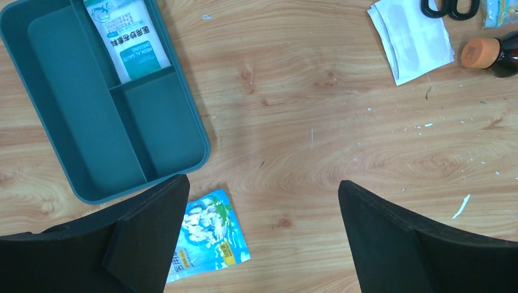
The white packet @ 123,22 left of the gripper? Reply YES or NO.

YES.

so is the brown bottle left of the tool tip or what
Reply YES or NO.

NO.

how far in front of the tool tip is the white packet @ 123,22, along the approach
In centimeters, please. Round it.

Roughly 20 centimeters.

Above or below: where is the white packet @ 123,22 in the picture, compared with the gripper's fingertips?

Above.

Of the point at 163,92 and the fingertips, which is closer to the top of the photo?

The point at 163,92.

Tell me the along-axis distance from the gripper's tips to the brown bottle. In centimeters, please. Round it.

Roughly 15 centimeters.

